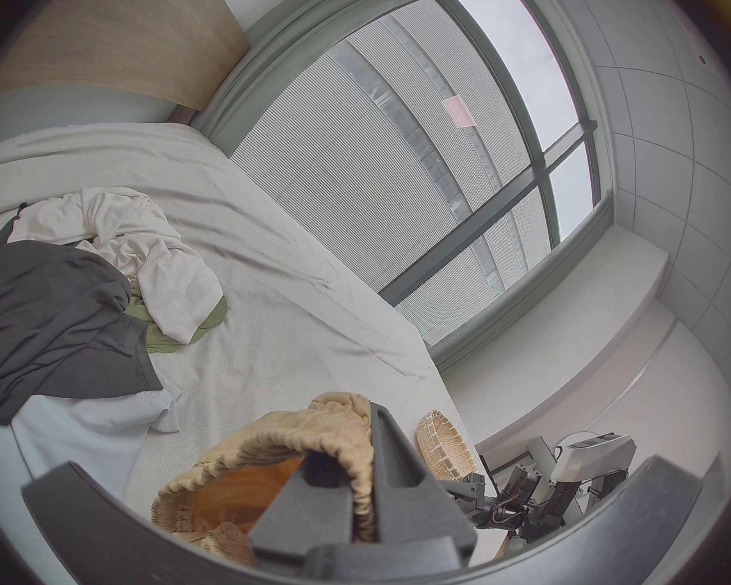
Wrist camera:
sensor-to-surface at (289,174) distance: 100.3cm
larger camera distance the surface at (256,130) or the surface at (502,352): the surface at (502,352)
the surface at (279,324) depth value: 42.6cm
the surface at (359,224) range from camera: 125.6cm
farthest of the surface at (437,262) and the surface at (417,109): the surface at (437,262)
the surface at (289,174) distance from the surface at (279,324): 93.3cm
